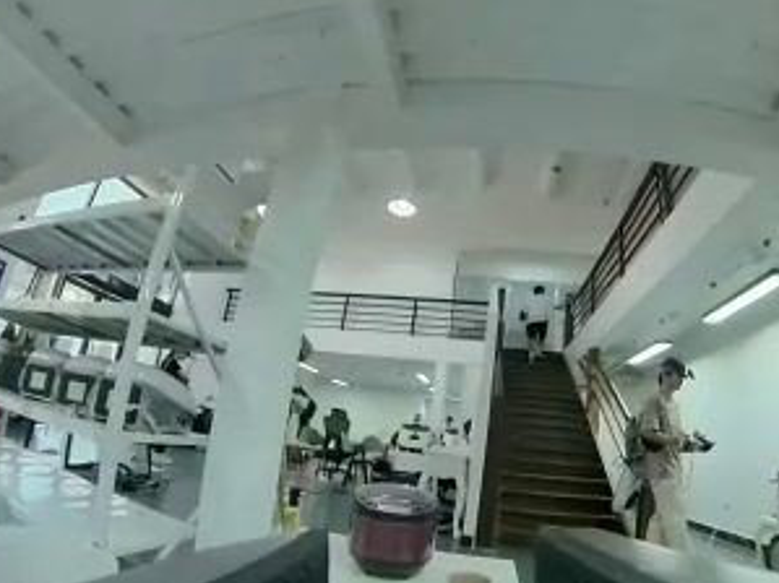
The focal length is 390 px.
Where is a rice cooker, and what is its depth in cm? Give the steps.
Location: (394, 532)
Endpoints: (350, 525), (433, 535)
Apparent span = sqrt((433 - 350)^2 + (535 - 525)^2) = 84 px
Actual span ≈ 22.1 cm
Distance from the camera = focal length * actual span / apparent span = 390 * 22.1 / 84 = 102.6 cm
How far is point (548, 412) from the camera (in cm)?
509.1
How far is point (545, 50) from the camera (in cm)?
149.8
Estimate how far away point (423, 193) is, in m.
8.179
